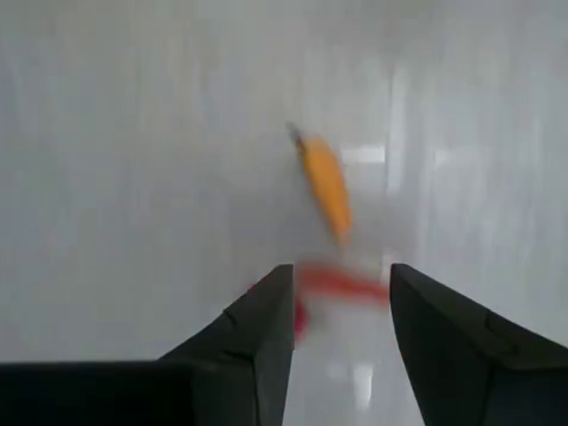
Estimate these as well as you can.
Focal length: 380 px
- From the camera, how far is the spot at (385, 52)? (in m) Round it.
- 0.20 m
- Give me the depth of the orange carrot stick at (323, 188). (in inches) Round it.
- 8 in
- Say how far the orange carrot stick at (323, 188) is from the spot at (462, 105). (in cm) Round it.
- 9 cm
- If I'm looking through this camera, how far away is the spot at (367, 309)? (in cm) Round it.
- 21 cm
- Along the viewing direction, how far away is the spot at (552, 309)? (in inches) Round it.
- 8 in
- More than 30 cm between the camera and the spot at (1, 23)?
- No
